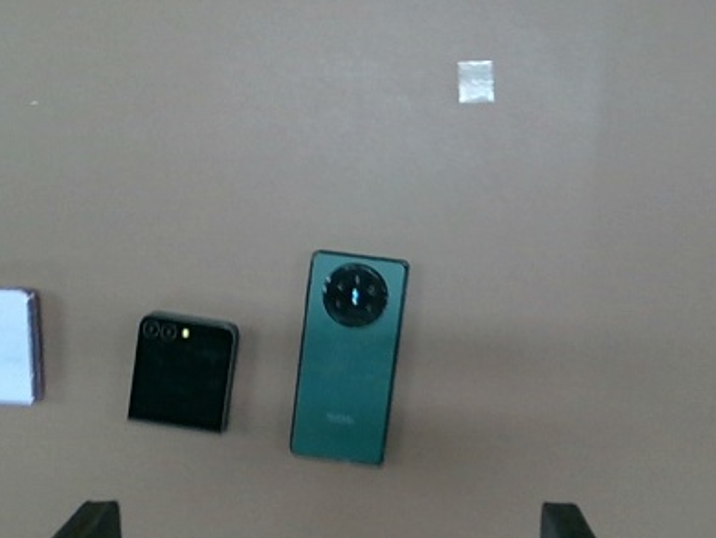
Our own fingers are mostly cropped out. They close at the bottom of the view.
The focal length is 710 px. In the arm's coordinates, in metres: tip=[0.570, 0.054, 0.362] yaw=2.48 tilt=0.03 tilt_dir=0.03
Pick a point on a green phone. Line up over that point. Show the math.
Green phone: pixel (357, 292)
Going straight down, the gripper lands at: (375, 282)
Error right in the picture: about -0.014 m
Error up in the picture: about -0.007 m
Picture right, in the arm's axes = (cos(yaw), sin(yaw)) = (cos(2.48), sin(2.48)) = (-0.789, 0.614)
Picture up, in the arm's axes = (-sin(yaw), cos(yaw)) = (-0.614, -0.789)
Move = error right * picture right + error up * picture up = -0.014 * (-0.789, 0.614) + (-0.007) * (-0.614, -0.789) = (0.015, -0.003) m
New position = tip + move = (0.570, 0.054) + (0.015, -0.003) = (0.585, 0.051) m
Length of the move = sqrt(0.015^2 + (-0.003)^2) = 0.015 m
Lined up already (within 0.02 m)? 0.015 < 0.02, so yes
